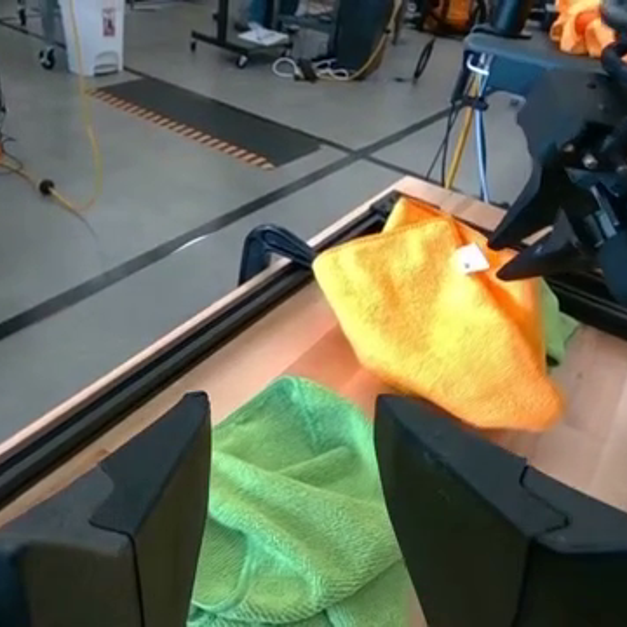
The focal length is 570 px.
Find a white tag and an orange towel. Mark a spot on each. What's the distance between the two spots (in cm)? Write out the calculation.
White tag: pixel (472, 262), depth ≈ 41.5 cm
Orange towel: pixel (441, 323), depth ≈ 40.5 cm
Gap across the image ≈ 5.2 cm
Depth gap = 41.5 - 40.5 = 1.0 cm
Total distance = √(gap across the image² + depth gap²) = √(5.2² + 1.0²) = 5.3 cm
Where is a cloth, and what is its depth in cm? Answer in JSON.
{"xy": [302, 566], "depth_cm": 27.8}
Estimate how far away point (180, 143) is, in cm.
300.2
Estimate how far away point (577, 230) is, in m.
0.328
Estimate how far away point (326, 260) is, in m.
0.456
